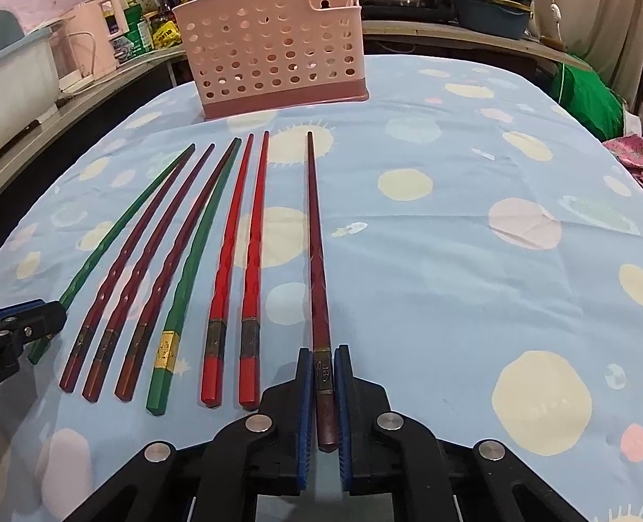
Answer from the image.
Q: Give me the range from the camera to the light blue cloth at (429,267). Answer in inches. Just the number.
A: 6.0
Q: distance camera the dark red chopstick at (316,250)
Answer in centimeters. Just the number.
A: 17.0
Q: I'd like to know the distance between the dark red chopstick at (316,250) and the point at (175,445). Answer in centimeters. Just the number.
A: 11.5
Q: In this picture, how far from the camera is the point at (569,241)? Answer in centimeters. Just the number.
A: 15.2
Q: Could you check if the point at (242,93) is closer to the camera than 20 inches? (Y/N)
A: Y.
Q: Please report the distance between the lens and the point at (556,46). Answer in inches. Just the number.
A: 24.4
